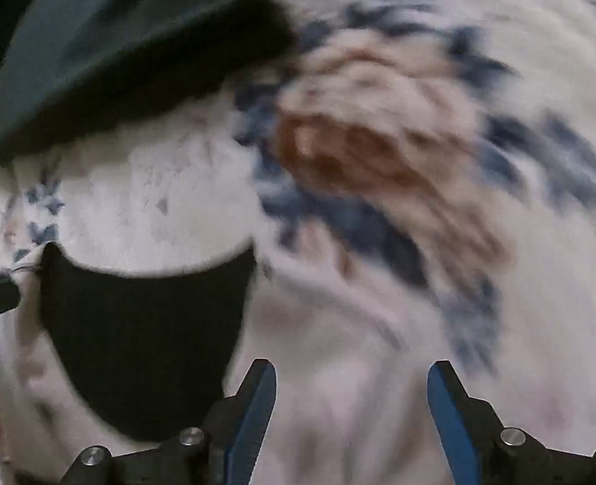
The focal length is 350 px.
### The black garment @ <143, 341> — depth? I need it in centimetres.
18.6 centimetres

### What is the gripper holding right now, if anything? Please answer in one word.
Nothing

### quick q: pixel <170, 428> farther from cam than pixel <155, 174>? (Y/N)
N

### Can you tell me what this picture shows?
A robot gripper's two open fingers hover over pale and dark fabrics lying on a cream cloth with a floral print.

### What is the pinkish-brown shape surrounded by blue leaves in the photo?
A printed flower

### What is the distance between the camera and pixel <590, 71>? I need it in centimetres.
13.1 centimetres

